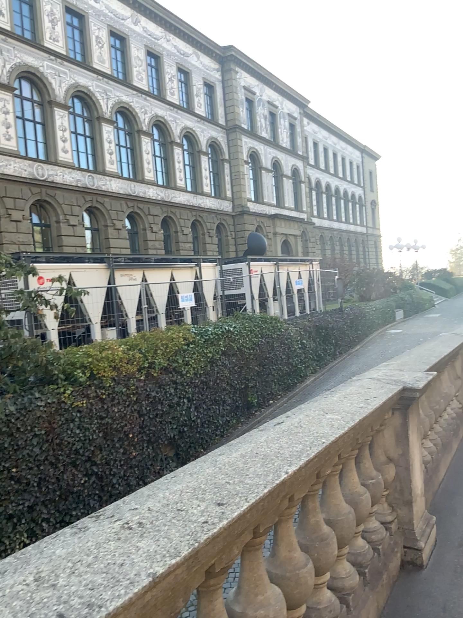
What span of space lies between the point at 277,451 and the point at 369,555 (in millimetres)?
1226

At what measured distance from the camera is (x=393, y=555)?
8.71 feet

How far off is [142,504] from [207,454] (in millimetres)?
410

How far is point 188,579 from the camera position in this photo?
1159mm

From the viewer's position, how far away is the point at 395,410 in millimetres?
2906

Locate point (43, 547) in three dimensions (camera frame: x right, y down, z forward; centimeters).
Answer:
(-37, 49, 102)

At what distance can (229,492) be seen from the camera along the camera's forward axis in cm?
134

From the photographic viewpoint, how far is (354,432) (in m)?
2.49

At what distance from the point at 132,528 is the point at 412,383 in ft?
7.14

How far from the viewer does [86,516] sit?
3.79 feet

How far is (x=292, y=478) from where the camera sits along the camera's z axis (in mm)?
1541

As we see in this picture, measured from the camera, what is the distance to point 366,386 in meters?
2.71

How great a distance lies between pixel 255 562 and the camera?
1.61m

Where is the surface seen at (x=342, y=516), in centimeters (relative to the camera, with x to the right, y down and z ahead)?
(49, 95, 226)

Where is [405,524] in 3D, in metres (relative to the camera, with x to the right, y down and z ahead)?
(1.01, 1.28, 2.97)
